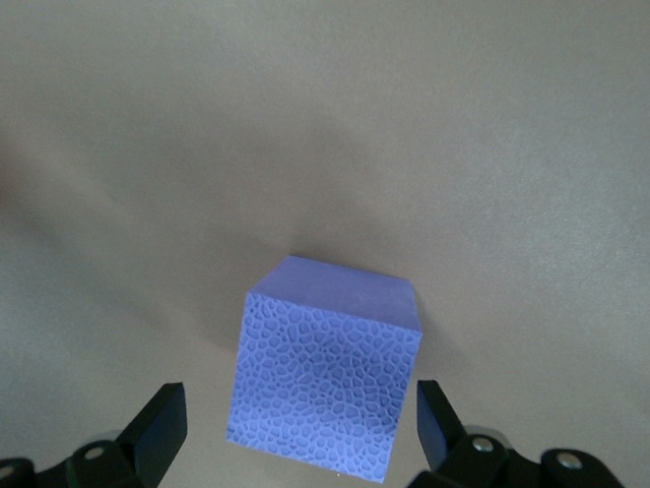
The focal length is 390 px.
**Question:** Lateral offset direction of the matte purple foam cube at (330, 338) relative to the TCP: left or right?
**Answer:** Right

